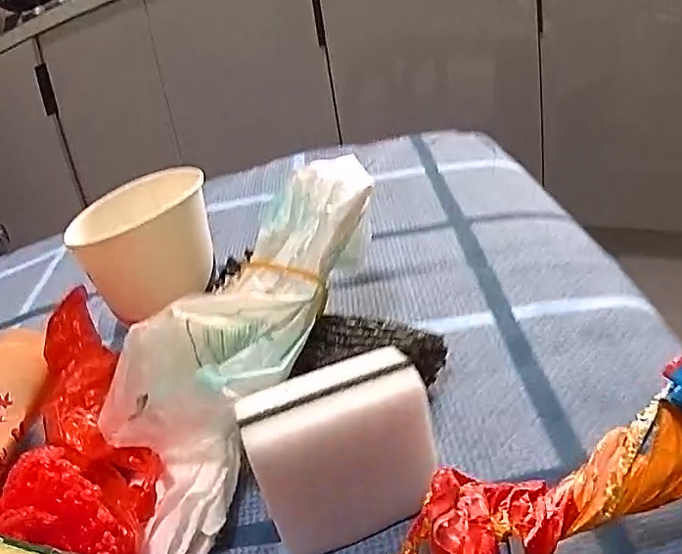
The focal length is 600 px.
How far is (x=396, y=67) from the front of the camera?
3.868 feet

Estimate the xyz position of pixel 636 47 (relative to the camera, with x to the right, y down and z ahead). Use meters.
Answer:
(0.518, -0.459, 0.985)

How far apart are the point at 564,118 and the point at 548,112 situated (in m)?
0.034

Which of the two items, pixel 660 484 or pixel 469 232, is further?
pixel 469 232

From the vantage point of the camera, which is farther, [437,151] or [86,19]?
[86,19]

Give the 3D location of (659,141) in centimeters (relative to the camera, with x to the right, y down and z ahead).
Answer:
(60.3, -29.5, 105.6)

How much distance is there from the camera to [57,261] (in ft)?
1.542

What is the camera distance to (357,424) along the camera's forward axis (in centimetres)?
17.0

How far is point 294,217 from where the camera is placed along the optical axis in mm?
269

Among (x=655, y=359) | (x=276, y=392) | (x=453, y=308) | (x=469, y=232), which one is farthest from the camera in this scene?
(x=469, y=232)

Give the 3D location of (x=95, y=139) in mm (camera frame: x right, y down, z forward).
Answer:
(-669, -393, 1520)

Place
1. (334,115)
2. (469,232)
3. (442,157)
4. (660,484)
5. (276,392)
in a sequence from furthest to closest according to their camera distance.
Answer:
1. (334,115)
2. (442,157)
3. (469,232)
4. (276,392)
5. (660,484)

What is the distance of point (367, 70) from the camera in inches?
47.36

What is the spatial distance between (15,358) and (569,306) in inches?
10.59

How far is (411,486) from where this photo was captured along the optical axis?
0.609 ft

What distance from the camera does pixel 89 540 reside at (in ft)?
0.531

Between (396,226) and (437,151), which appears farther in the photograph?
(437,151)

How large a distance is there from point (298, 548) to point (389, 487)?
0.037m

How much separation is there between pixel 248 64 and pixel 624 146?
807mm

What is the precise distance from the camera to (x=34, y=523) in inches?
6.06

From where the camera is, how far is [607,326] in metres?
0.259

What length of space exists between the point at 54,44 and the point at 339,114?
0.830 m

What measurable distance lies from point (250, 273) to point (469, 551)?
0.560ft
